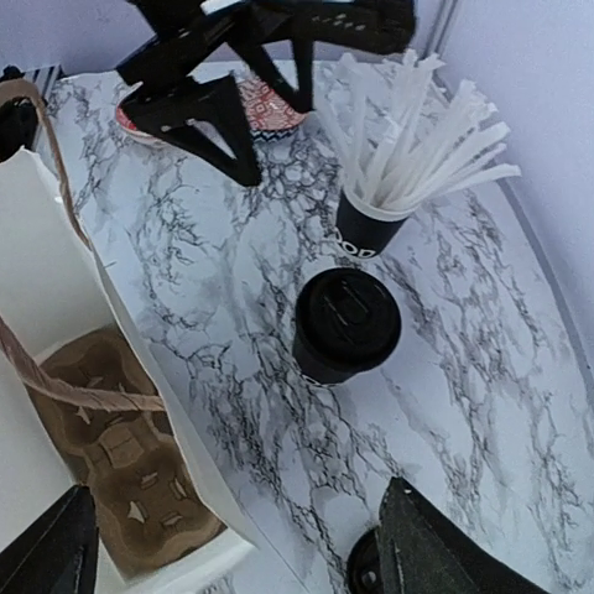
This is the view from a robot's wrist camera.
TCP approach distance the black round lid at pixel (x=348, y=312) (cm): 22.1
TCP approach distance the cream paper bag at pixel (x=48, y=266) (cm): 19.4
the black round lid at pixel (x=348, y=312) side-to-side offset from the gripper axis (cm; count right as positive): 8.7
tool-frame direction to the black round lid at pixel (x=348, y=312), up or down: down
